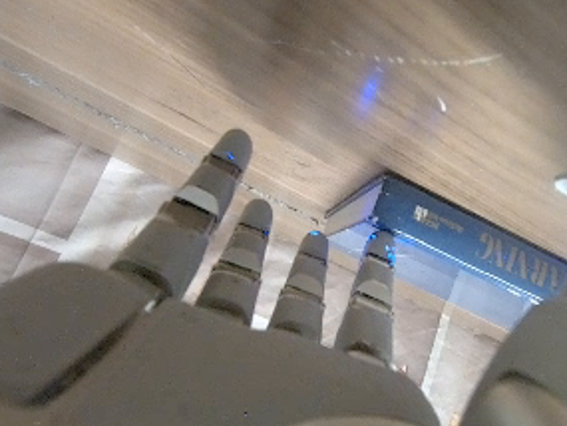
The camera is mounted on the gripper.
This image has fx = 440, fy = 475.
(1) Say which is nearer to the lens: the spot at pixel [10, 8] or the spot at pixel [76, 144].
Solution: spot at pixel [10, 8]
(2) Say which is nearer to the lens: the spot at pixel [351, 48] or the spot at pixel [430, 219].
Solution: spot at pixel [351, 48]
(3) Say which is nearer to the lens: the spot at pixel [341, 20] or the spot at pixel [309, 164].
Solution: spot at pixel [341, 20]
